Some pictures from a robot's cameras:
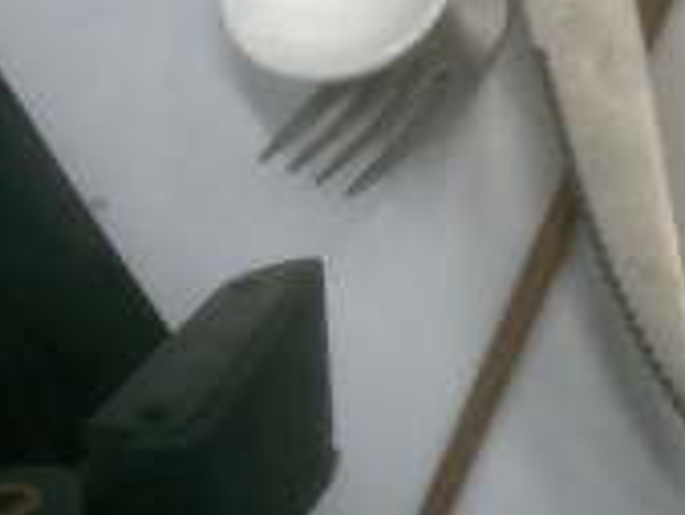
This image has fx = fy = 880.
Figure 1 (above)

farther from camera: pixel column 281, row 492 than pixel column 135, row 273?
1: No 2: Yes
1
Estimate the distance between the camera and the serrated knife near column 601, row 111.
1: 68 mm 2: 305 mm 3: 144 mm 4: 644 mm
3
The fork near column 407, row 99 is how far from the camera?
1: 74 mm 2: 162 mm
2
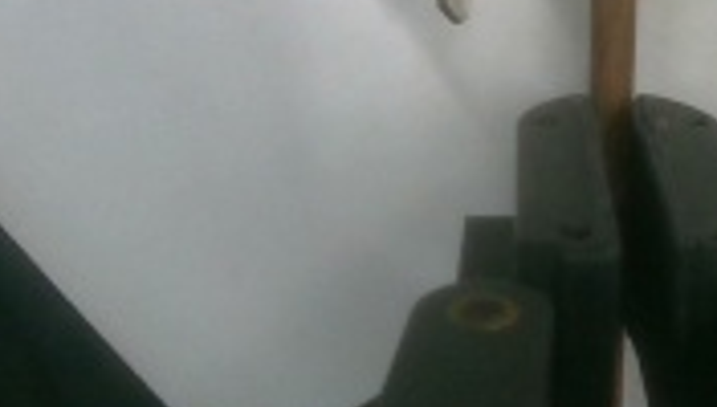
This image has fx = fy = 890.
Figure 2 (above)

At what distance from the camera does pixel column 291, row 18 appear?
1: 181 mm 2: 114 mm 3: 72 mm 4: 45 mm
2
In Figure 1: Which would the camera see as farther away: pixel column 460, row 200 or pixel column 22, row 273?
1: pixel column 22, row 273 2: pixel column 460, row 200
1
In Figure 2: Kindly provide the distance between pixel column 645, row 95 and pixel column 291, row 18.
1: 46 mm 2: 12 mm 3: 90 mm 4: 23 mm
1
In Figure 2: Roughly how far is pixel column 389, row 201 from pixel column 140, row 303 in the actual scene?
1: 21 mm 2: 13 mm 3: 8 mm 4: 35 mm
4
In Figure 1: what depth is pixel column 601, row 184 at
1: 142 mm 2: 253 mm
1
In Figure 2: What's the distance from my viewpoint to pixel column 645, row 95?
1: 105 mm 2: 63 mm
1
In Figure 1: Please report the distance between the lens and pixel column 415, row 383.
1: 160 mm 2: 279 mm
1
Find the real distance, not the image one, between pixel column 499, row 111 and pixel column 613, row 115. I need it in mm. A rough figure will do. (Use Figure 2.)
17 mm.
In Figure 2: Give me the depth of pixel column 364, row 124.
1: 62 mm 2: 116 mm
2
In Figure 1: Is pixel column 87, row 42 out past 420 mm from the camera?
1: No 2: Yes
1
